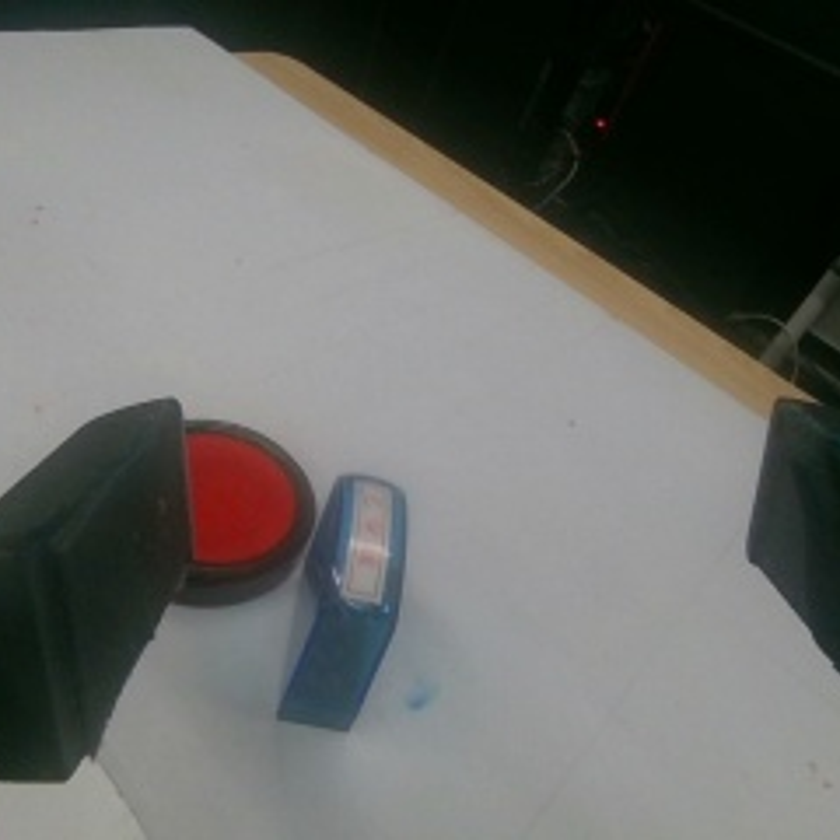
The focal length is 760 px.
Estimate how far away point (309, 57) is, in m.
1.36
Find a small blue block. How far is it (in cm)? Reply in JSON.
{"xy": [358, 551], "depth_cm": 18.9}
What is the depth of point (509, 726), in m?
0.23
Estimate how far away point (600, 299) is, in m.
0.48
